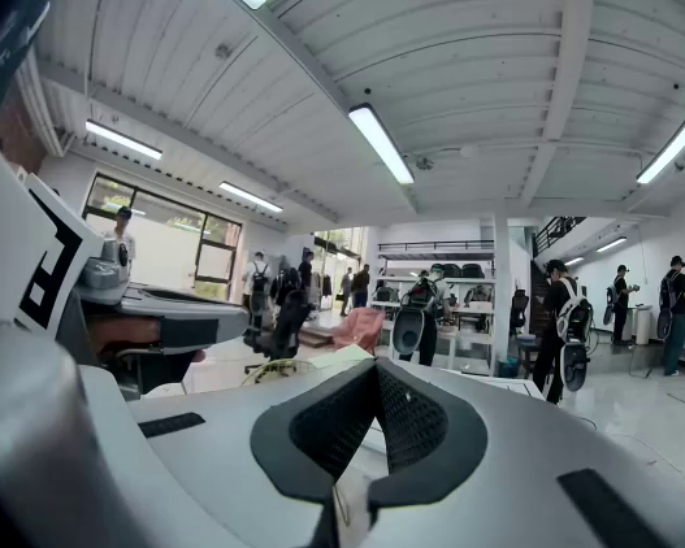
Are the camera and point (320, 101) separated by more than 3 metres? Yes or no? No.
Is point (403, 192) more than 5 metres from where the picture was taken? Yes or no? No.
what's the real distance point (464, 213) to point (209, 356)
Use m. 4.46
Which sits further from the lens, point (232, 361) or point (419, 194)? point (419, 194)
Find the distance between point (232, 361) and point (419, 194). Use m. 3.75
